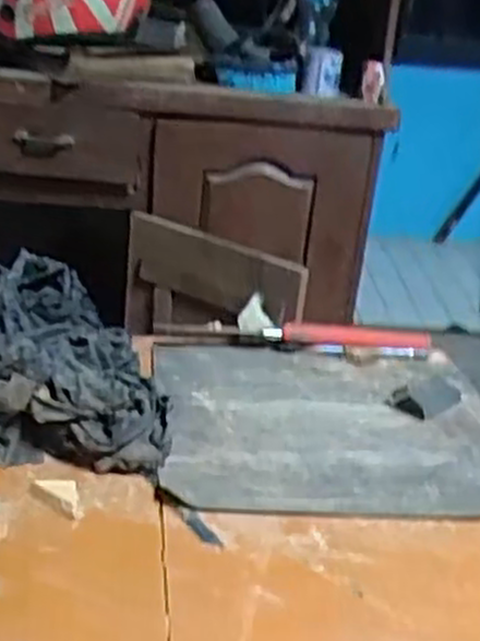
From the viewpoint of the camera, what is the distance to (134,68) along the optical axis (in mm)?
1246

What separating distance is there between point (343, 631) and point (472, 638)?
0.064m

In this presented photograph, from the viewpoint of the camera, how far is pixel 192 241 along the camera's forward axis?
1.224 metres

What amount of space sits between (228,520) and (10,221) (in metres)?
0.938

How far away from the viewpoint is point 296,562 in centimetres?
43.3

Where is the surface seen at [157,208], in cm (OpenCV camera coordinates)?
(-12.1, -16.1, 126.9)

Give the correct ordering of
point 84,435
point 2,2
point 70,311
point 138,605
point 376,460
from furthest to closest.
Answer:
point 2,2
point 70,311
point 376,460
point 84,435
point 138,605

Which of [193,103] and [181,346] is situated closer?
[181,346]

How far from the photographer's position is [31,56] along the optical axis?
1228 millimetres

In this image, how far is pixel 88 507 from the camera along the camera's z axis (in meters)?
0.458

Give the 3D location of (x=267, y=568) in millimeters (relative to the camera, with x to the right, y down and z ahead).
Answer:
(15, 127, 426)

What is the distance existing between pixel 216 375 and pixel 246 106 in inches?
27.78

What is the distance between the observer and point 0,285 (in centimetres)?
56.2

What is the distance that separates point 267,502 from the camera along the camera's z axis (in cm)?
48.1

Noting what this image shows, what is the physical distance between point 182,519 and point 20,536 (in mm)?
89

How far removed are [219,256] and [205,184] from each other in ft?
0.384

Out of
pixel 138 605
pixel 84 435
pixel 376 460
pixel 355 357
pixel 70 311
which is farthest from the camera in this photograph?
pixel 355 357

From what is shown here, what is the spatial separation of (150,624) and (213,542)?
2.95 inches

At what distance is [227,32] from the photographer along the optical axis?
1304mm

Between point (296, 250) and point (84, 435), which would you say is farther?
point (296, 250)

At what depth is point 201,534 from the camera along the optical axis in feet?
1.467

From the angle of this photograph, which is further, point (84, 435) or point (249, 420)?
point (249, 420)

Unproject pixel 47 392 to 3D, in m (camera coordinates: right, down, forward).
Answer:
(-0.108, 0.040, 0.470)
